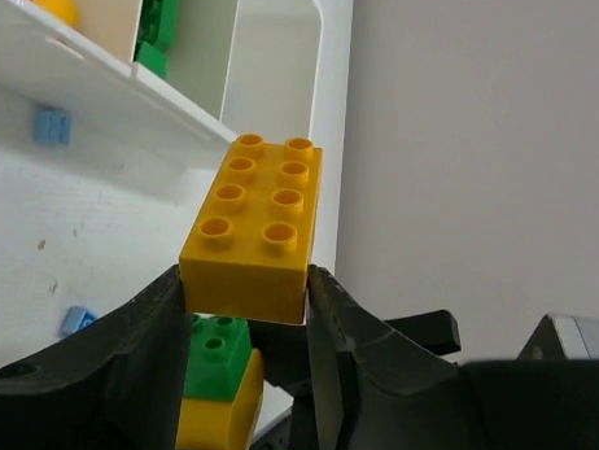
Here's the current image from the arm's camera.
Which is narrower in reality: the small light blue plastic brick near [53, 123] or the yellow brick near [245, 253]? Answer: small light blue plastic brick
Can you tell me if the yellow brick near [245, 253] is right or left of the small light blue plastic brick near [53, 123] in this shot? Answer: right
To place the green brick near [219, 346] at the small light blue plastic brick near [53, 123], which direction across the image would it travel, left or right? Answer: left
